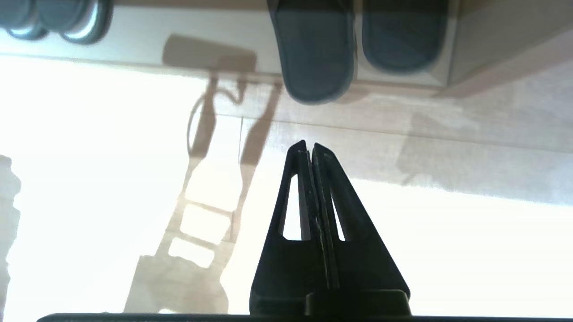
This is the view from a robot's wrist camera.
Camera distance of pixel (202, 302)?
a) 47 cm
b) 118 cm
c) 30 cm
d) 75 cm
a
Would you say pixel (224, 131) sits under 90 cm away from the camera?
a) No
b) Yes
b
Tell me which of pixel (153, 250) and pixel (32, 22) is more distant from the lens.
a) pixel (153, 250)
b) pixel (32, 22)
a
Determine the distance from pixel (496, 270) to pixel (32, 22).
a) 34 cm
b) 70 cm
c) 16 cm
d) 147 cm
b
